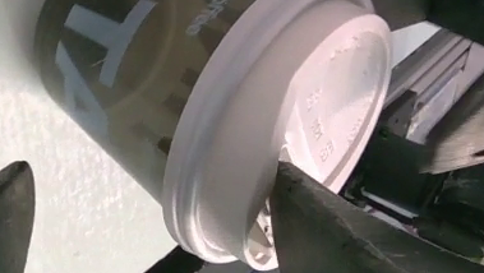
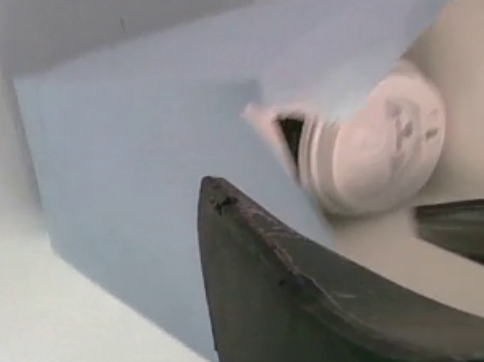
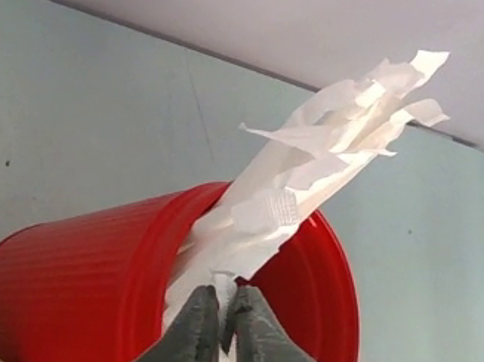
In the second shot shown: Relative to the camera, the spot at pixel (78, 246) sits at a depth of 41 cm.
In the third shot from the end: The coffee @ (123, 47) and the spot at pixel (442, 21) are 16 cm apart.
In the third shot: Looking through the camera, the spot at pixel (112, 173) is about 37 cm away.
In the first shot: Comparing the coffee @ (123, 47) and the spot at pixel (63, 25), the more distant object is the spot at pixel (63, 25).
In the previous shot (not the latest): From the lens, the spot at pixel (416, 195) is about 43 cm away.
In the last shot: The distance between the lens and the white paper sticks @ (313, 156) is 17 cm.
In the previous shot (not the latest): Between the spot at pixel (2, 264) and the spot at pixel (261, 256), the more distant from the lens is the spot at pixel (2, 264).
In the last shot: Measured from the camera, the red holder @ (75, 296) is 22 cm away.
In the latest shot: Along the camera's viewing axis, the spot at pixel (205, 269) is 18 cm out.
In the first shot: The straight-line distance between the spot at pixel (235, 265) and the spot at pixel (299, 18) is 31 cm.
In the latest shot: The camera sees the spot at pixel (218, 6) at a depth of 38 cm.
